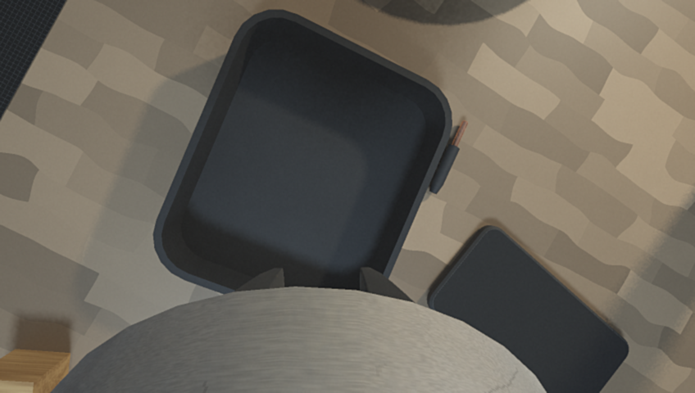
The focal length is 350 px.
<question>Report the distance the plug located at (447,160) lies ahead of the fingertips along the gripper's heading. Use m. Reply in plain English.</question>
<answer>Roughly 0.120 meters.</answer>
<question>Report the distance the tray located at (302,161) lies ahead of the fingertips along the gripper's heading. Use m. Reply in plain English.</question>
<answer>Roughly 0.115 meters.</answer>
<question>Report the distance the phone located at (529,314) lies ahead of the fingertips along the gripper's heading. Use m. Reply in plain English.</question>
<answer>Roughly 0.095 meters.</answer>
<question>Report the distance the spot at (471,121) lies ahead of the fingertips along the gripper's heading. Use m. Reply in plain English.</question>
<answer>Roughly 0.137 meters.</answer>
<question>Report the distance the cube located at (32,371) lies ahead of the fingertips along the gripper's heading. Use m. Reply in plain English.</question>
<answer>Roughly 0.051 meters.</answer>
